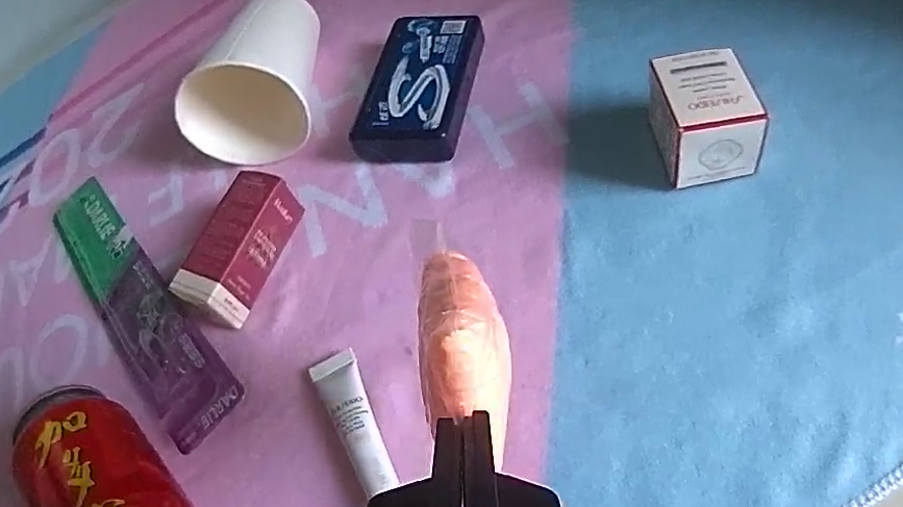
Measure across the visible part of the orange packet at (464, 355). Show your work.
Real size ≈ 1.9 cm
Edge pixels: (418, 356), (511, 354)
Size in the image = √((511 - 418)² + (356 - 354)²) = 93 px
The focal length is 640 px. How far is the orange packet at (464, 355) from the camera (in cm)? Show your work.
Depth = focal length · real size / size in the image = 640 · 1.9 / 93 = 13.1 cm
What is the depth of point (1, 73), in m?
0.514
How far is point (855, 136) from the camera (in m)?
0.258
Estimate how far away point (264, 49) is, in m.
0.292
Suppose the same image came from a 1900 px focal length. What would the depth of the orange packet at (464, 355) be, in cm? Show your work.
Depth = focal length · real size / size in the image = 1900 · 1.9 / 93 = 38.8 cm
